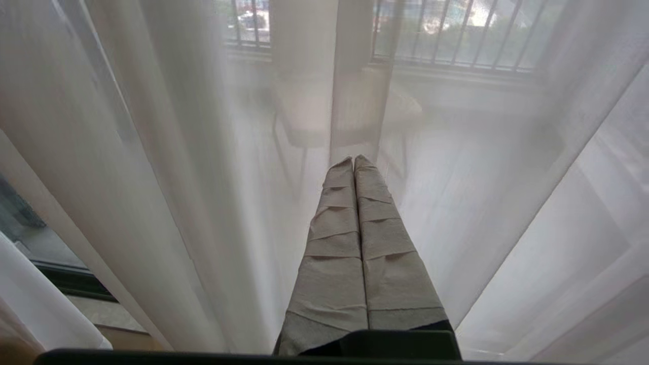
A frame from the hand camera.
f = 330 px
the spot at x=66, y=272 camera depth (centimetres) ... 114.4
